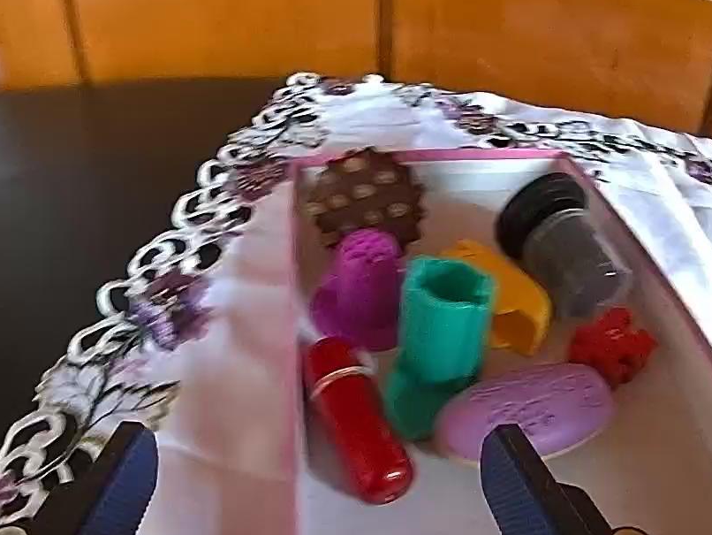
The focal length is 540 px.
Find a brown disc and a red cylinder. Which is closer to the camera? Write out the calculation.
Brown disc: at (367, 191), depth: about 27.5 cm
Red cylinder: at (353, 427), depth: about 19.7 cm
Depths: 19.7 < 27.5
Closer: red cylinder
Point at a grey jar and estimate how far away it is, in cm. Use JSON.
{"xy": [565, 240], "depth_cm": 24.8}
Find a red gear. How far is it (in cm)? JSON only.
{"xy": [614, 343], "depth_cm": 22.5}
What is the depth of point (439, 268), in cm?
21.0
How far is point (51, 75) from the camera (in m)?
0.65
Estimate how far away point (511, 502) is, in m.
0.09
